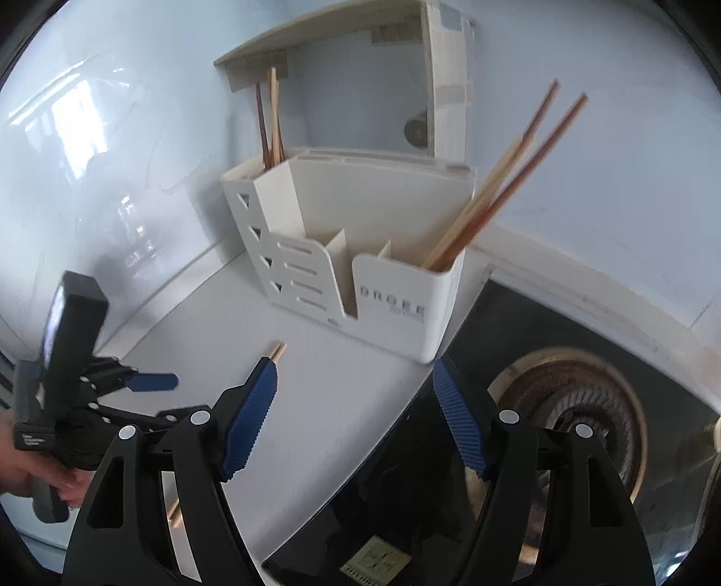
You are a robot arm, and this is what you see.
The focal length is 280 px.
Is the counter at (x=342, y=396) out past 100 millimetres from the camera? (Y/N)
Y
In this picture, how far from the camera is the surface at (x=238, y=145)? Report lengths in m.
I'd estimate 0.339 metres.
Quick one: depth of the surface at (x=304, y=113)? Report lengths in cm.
Roughly 38.8 centimetres.
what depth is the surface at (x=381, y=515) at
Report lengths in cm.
Maybe 16.3 centimetres.
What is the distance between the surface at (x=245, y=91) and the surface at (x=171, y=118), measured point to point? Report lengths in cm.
About 11.9 centimetres.
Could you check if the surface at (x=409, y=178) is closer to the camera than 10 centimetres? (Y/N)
N
